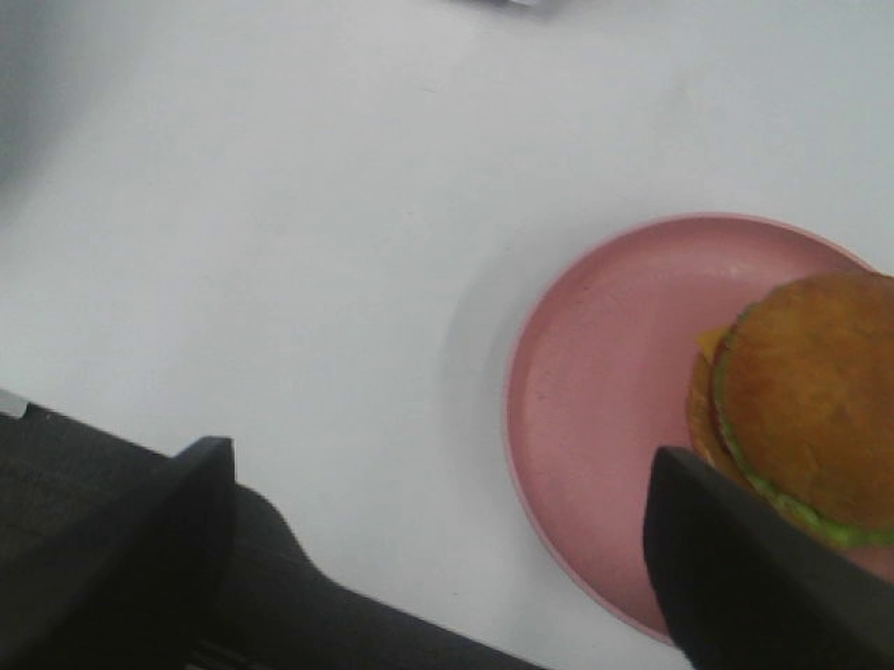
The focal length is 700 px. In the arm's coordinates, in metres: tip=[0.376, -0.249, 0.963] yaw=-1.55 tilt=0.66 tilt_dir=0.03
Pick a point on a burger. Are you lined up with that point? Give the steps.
Burger: pixel (789, 405)
Spot straight below the gripper: (440, 511)
Gap right in the image ≈ 0.129 m
Gap up in the image ≈ 0.035 m
Image right, in the arm's axes = (cos(yaw), sin(yaw)) = (cos(-1.55), sin(-1.55)) = (0.021, -1.000)
Image up, in the arm's axes = (-sin(yaw), cos(yaw)) = (1.000, 0.021)
Move = gap right × image right + gap up × image up = 0.129 × (0.021, -1.000) + 0.035 × (1.000, 0.021) = (0.038, -0.128) m
Goal = tip + move = (0.376, -0.249) + (0.038, -0.128) = (0.414, -0.377) m
Length of the move = √(0.038² + (-0.128)²) = 0.134 m
Lined up (within 0.02 m)? 0.134 ≥ 0.02, so no
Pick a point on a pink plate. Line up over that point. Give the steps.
Pink plate: pixel (606, 349)
Spot straight below the gripper: (440, 511)
Gap right in the image ≈ 0.085 m
Gap up in the image ≈ 0.077 m
Image right, in the arm's axes = (cos(yaw), sin(yaw)) = (cos(-1.55), sin(-1.55)) = (0.021, -1.000)
Image up, in the arm's axes = (-sin(yaw), cos(yaw)) = (1.000, 0.021)
Move = gap right × image right + gap up × image up = 0.085 × (0.021, -1.000) + 0.077 × (1.000, 0.021) = (0.079, -0.083) m
Goal = tip + move = (0.376, -0.249) + (0.079, -0.083) = (0.455, -0.332) m
Length of the move = √(0.079² + (-0.083)²) = 0.115 m
Lined up before moving (within 0.02 m)? 0.115 ≥ 0.02, so no
